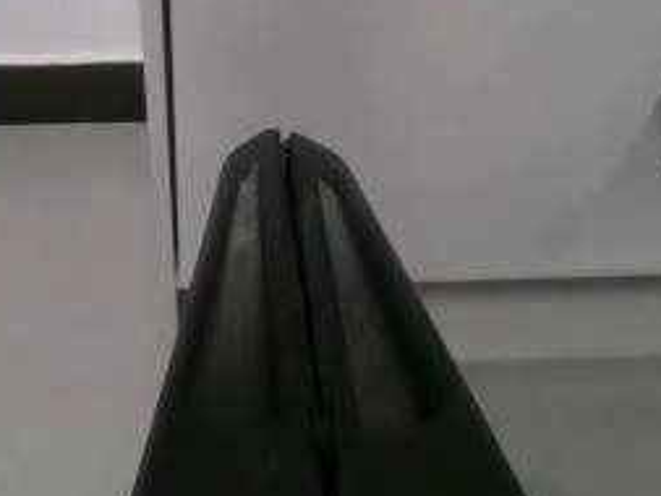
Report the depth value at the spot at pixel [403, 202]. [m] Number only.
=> 0.50
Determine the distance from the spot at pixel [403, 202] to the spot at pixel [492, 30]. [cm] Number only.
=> 13
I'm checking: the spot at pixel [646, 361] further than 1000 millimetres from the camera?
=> Nope.
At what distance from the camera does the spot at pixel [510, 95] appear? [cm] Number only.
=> 44
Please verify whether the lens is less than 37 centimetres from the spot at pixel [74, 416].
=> Nope.
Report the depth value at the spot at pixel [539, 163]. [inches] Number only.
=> 19
